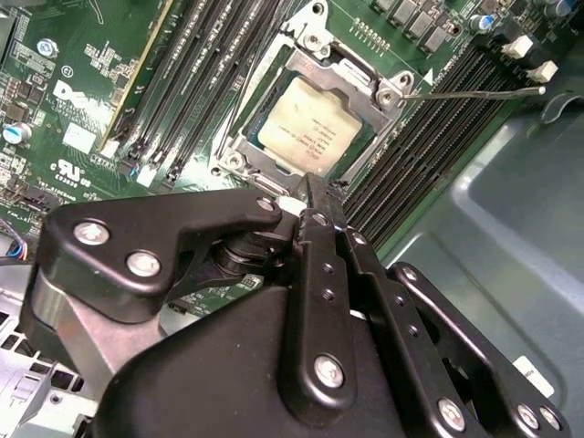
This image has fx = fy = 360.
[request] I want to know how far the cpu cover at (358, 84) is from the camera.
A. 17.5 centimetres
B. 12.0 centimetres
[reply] A
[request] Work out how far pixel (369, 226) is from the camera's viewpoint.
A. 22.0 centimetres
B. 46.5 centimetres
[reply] A
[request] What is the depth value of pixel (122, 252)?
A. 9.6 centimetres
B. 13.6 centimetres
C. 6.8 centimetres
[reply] C
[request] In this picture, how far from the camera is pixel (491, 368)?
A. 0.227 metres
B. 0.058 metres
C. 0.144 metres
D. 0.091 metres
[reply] D
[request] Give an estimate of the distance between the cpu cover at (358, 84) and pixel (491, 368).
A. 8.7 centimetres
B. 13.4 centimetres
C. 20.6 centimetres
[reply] B
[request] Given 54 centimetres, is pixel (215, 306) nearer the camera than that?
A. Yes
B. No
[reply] A
